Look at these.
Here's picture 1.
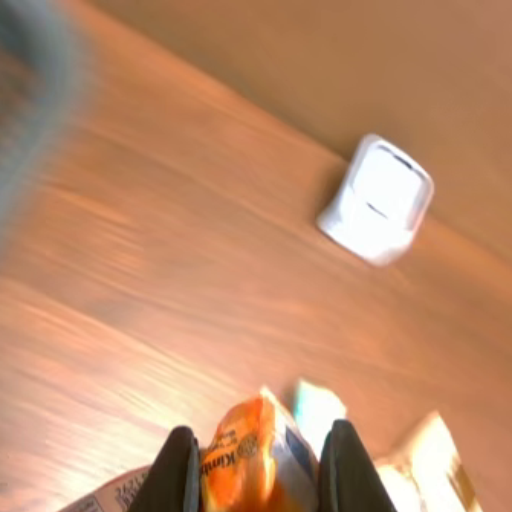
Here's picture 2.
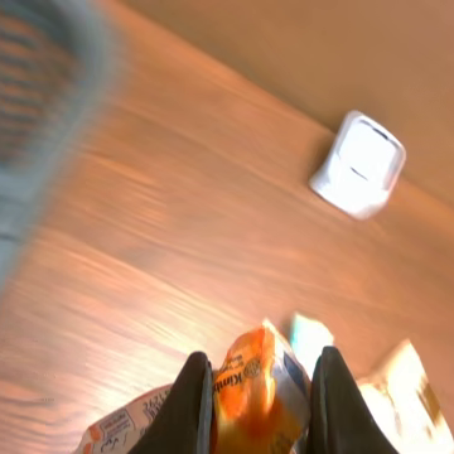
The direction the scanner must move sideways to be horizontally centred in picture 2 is left.
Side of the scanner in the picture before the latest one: right.
